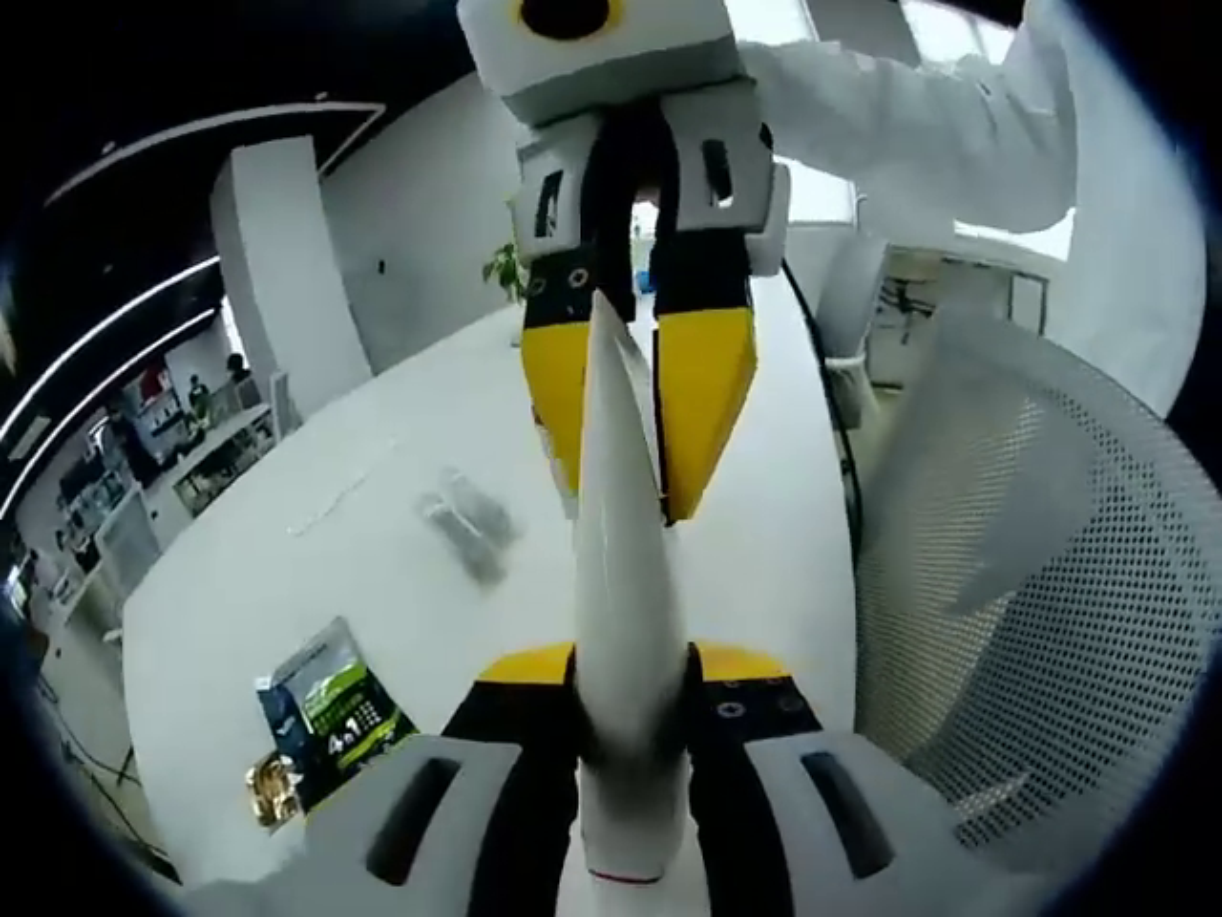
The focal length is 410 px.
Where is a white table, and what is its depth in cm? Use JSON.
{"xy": [306, 554], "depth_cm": 35.7}
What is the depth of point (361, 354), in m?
2.667
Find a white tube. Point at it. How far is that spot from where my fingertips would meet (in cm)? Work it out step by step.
Where the fingertips would meet: pixel (612, 615), depth ≈ 12.4 cm
White tube: pixel (627, 631), depth ≈ 8.2 cm
Forward = object depth - fingertip depth = 8.2 - 12.4 = -4.2 cm
Right of the fingertips ≈ 0.4 cm
Down from the fingertips ≈ -1.4 cm
Total distance = √(forward² + right² + down²) = √((-4.2)² + 0.4² + (-1.4)²) = 4.4 cm
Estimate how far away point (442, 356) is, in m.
1.051
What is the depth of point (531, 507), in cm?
36.1
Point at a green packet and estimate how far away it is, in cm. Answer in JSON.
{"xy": [329, 703], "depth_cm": 19.3}
